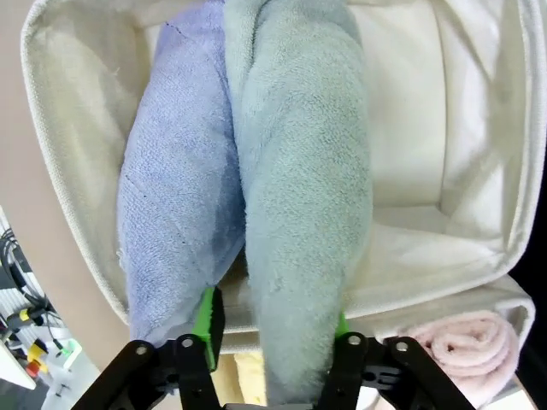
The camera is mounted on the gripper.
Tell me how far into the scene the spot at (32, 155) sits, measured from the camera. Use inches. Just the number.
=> 10.9
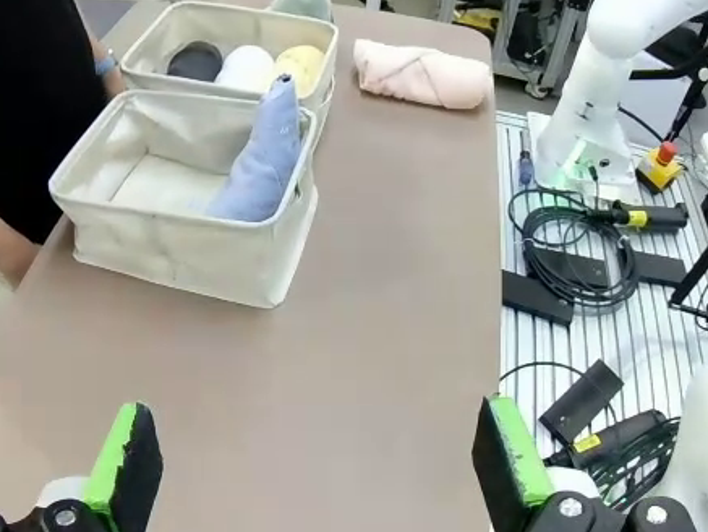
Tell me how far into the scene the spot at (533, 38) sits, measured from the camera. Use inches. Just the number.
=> 103.3
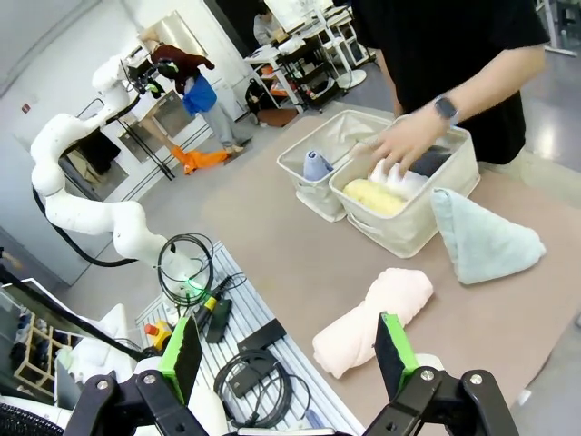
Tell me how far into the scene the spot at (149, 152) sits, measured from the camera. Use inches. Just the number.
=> 160.1
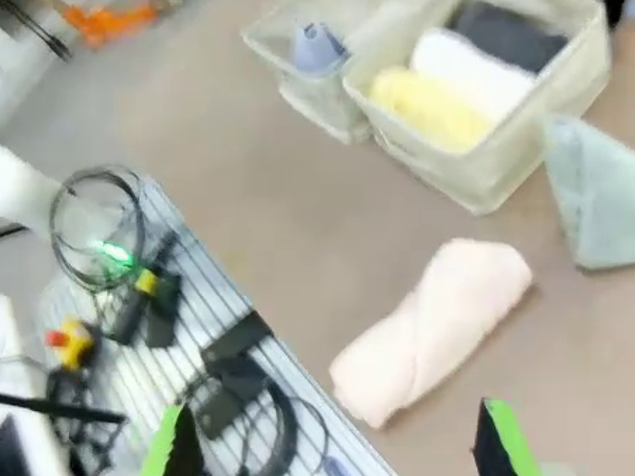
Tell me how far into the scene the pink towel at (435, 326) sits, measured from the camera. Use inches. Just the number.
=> 19.4
